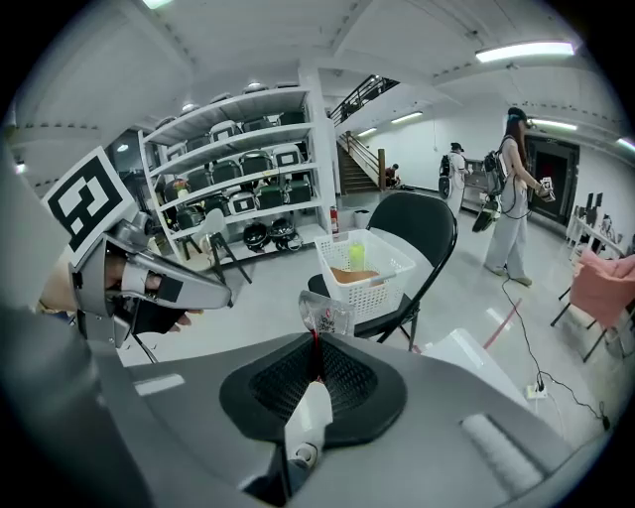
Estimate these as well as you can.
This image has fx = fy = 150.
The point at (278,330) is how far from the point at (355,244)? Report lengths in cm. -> About 79.6 cm.
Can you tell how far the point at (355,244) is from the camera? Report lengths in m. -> The point at (355,244) sits about 0.612 m away.
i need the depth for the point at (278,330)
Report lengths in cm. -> Approximately 97.5 cm.
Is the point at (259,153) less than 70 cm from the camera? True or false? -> false
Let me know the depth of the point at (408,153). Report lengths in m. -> The point at (408,153) sits about 3.830 m away.
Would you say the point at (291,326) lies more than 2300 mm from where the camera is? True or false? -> false
